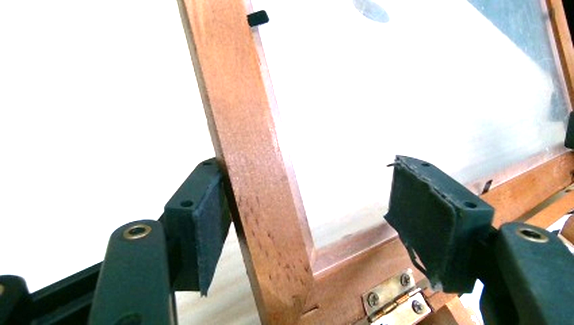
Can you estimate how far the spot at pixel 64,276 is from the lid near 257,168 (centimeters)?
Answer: 9.3 cm
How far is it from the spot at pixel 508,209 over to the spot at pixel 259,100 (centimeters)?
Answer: 12.4 cm
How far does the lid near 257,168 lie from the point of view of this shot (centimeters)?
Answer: 8.5 cm
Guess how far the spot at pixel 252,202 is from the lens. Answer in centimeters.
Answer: 8.3 cm
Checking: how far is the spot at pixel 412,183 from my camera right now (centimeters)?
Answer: 8.6 cm
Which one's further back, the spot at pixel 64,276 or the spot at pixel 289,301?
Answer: the spot at pixel 64,276
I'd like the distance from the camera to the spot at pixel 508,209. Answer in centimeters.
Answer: 13.2 cm
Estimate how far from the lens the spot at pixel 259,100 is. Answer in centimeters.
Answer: 8.9 cm
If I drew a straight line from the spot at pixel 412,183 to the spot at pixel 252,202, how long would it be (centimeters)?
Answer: 4.7 cm
